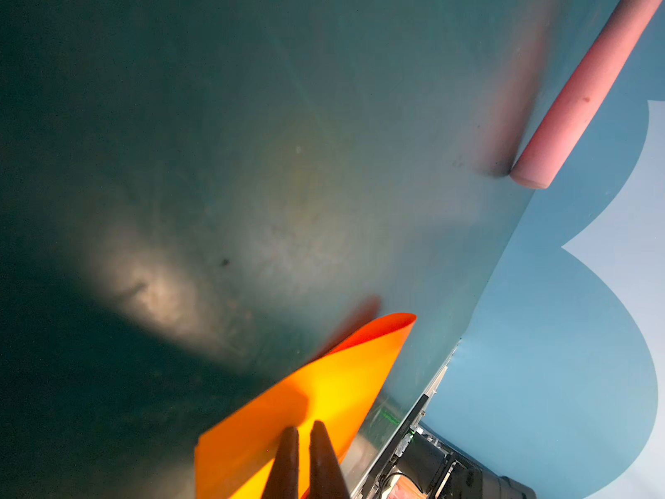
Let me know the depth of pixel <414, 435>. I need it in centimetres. Approximately 45.5 centimetres
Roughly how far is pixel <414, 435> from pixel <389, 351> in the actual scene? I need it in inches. Approximately 16.4 inches
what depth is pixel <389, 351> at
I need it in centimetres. Approximately 13.1 centimetres
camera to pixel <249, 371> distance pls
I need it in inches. Approximately 2.4 inches
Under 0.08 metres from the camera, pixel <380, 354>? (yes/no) No
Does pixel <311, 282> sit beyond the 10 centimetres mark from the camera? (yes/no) No
